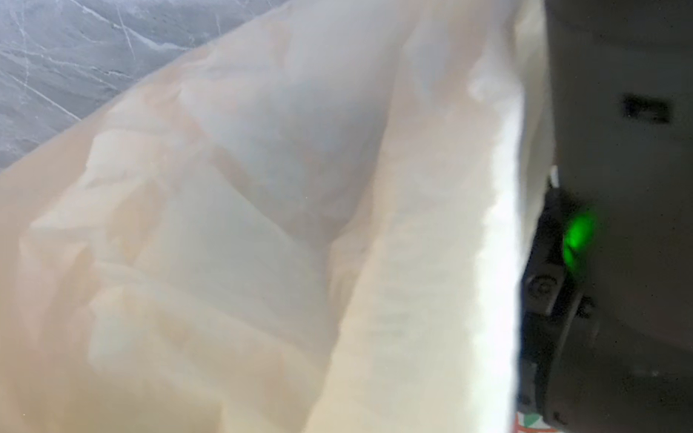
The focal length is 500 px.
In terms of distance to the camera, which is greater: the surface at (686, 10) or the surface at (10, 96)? The surface at (10, 96) is further away.
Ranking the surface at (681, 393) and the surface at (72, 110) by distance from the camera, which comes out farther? Farther: the surface at (72, 110)
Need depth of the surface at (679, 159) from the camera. Somewhere near 8.0 cm.
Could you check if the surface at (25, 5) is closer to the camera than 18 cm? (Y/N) N
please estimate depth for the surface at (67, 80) It's about 28.4 cm away.
